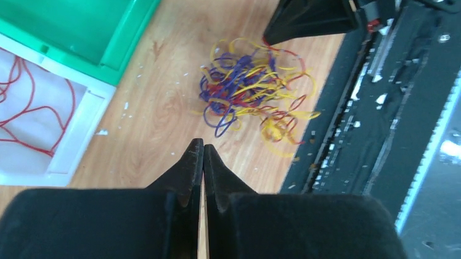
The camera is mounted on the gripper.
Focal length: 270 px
sideways alignment to the green plastic bin at [73, 8]: Left 15.3 cm.
end effector advance needed to reach the white plastic bin at [12, 164]: 3.8 cm.
viewer distance to the green plastic bin at [73, 8]: 30.3 cm.
lateral correction for the white plastic bin at [12, 164]: Left 18.3 cm.
